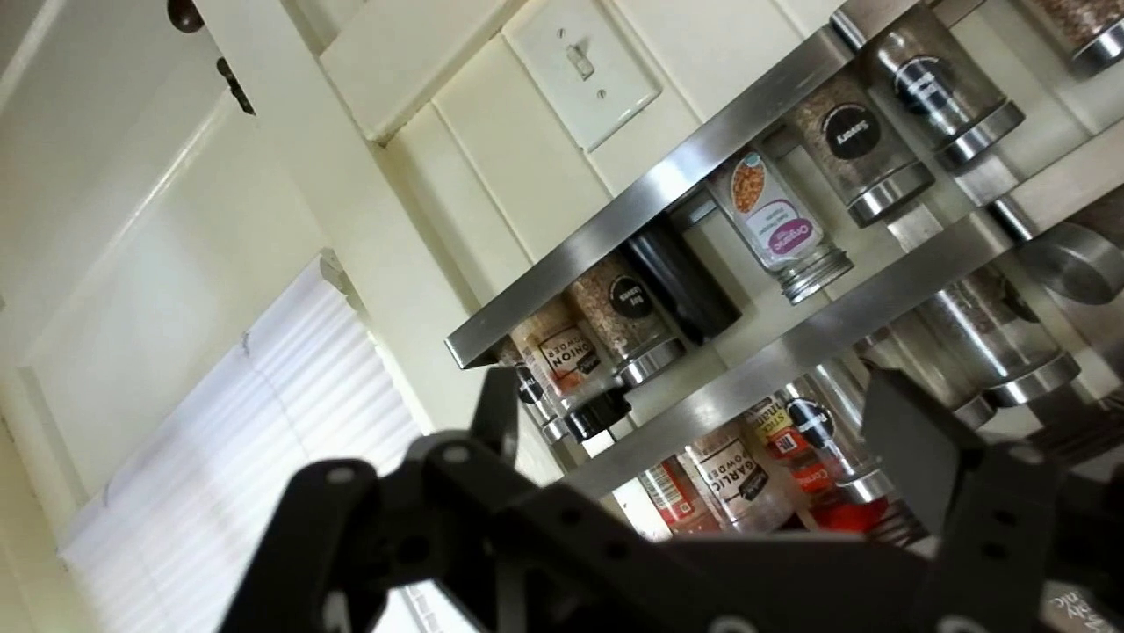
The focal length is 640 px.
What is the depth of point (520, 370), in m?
0.436
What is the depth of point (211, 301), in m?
0.963
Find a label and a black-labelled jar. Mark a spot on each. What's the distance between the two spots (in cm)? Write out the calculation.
Label: pixel (853, 128), depth ≈ 34.5 cm
Black-labelled jar: pixel (872, 168), depth ≈ 34.6 cm
Difference across the image ≈ 2.4 cm
Depth difference = 34.6 - 34.5 = 0.1 cm
Distance = √(difference across the image² + depth difference²) = √(2.4² + 0.1²) = 2.4 cm
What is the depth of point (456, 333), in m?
0.441
